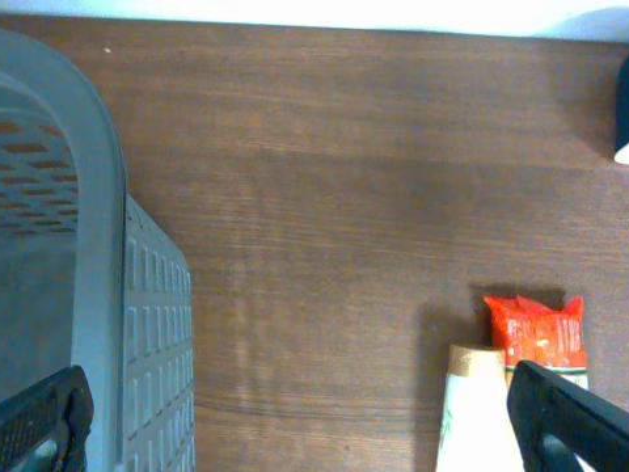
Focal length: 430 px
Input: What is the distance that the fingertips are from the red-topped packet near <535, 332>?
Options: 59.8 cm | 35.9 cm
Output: 35.9 cm
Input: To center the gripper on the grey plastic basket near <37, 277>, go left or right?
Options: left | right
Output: left
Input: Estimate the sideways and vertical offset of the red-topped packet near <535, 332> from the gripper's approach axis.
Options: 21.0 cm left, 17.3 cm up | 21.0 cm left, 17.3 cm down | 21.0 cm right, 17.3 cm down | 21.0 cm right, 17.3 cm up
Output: 21.0 cm right, 17.3 cm down
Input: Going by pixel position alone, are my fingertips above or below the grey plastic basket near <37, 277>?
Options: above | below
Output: below
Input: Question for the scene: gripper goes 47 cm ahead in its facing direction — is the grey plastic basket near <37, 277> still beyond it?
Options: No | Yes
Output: No
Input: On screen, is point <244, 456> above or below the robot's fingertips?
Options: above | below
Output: below
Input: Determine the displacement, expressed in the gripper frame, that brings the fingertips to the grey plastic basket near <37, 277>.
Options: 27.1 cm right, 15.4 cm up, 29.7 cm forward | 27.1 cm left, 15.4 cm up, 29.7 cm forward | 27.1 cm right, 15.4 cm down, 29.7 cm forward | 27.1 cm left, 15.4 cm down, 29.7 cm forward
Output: 27.1 cm left, 15.4 cm down, 29.7 cm forward
